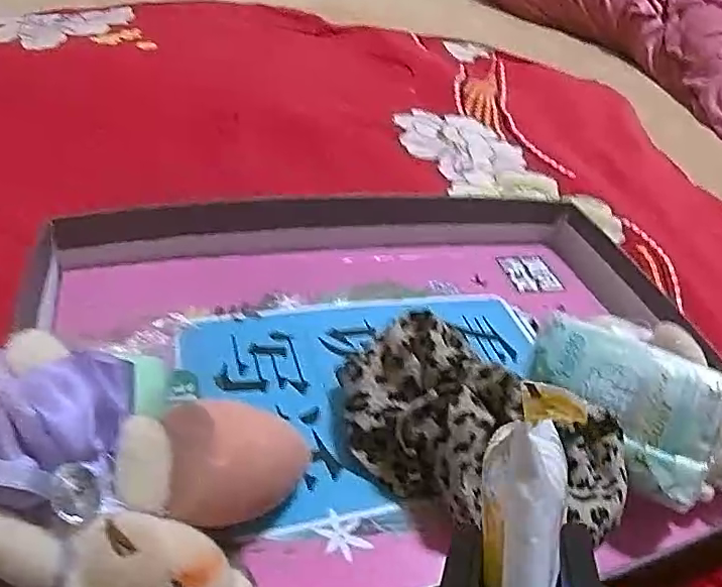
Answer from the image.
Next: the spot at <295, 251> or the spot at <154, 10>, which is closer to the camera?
Pretty sure it's the spot at <295, 251>.
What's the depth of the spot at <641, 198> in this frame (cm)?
Roughly 47.1 cm.
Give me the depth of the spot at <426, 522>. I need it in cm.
About 20.4 cm from the camera.
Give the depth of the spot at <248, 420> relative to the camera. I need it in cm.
It's roughly 18.8 cm from the lens.
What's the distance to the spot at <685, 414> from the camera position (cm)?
Its depth is about 19.7 cm.
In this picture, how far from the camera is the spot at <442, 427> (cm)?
Looks like 20.7 cm.
